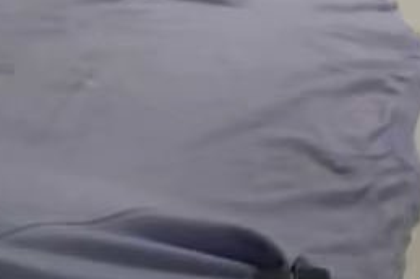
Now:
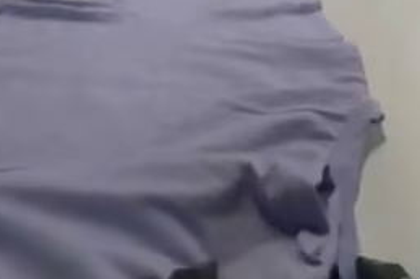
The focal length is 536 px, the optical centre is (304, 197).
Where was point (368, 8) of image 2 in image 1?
[409, 20]
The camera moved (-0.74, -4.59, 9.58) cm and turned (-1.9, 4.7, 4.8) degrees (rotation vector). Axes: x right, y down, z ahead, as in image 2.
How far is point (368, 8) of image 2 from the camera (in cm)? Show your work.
Same point in image 1: (409, 20)
Lens distortion: small
With the camera's turn undone = (409, 20) rotated by (1.9, -4.7, -4.8) degrees = (349, -4)
Parallax in x = 349 - 368 = -19 px
Pixels from centre = 349 - 304 = 45 px
Depth = (focal length * move right - pixels from centre * move ahead) / parallax = (536 * (-0.74) - 45 * 9.58) / (-19) = (-396.64 - 431.1) / (-19) = -827.74 / (-19) = 43.6 cm
